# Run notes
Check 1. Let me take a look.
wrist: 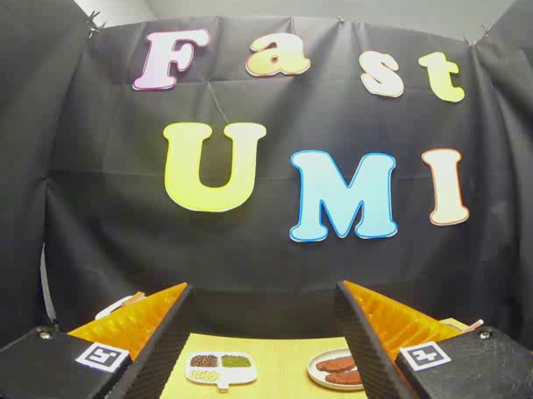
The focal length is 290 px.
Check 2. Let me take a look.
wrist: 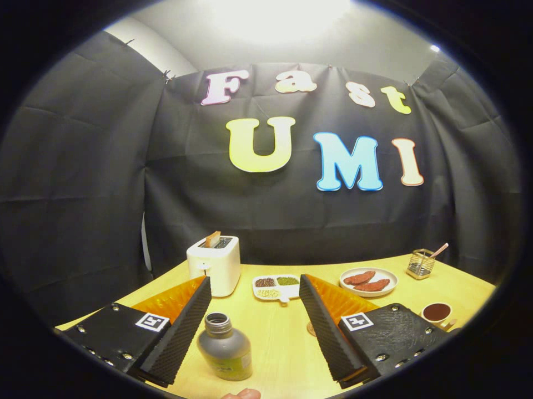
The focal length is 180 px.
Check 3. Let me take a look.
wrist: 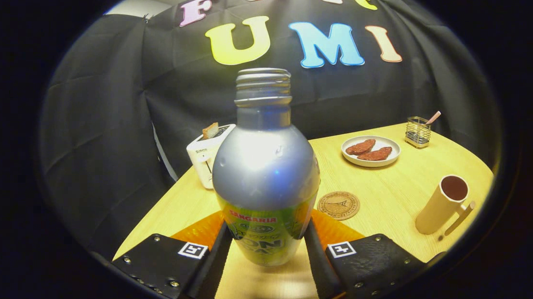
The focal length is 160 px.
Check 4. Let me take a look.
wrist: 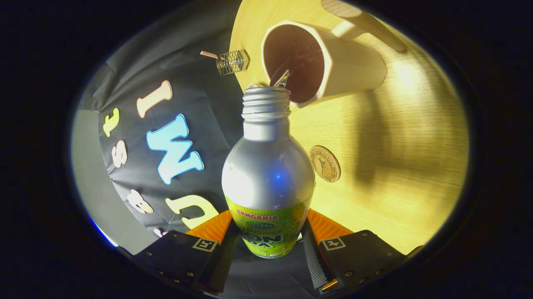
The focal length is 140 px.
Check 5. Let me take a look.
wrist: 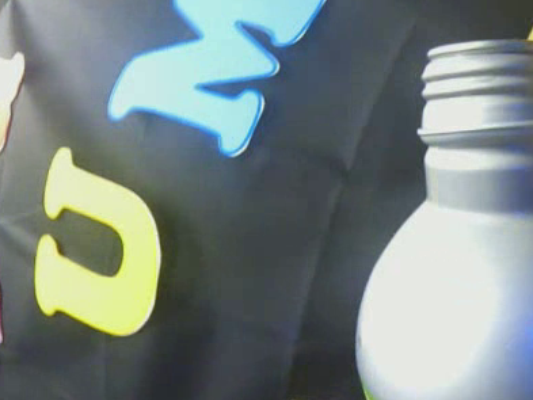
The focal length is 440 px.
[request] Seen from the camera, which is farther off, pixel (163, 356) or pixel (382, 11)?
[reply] Pixel (163, 356).
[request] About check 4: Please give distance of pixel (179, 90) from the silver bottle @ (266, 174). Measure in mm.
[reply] ~810 mm.
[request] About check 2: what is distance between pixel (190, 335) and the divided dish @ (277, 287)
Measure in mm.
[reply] ~454 mm.
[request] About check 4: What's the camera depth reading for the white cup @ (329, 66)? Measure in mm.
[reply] ~69 mm.
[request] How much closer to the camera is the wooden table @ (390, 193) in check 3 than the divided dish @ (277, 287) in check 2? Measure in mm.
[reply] 215 mm.
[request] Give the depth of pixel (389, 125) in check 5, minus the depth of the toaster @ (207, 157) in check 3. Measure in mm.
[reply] 295 mm.
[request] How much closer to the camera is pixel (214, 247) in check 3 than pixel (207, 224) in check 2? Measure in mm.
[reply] 698 mm.
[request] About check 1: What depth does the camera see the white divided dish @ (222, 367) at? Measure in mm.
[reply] ~548 mm.
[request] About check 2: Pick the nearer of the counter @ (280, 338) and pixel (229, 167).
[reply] The counter @ (280, 338).
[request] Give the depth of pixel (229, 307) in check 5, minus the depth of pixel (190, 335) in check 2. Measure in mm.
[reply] 660 mm.
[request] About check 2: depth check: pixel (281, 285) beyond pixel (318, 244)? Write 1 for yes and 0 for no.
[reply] 0
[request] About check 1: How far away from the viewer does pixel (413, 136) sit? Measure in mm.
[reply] ~866 mm.
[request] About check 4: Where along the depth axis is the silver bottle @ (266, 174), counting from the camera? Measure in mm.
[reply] ~74 mm.
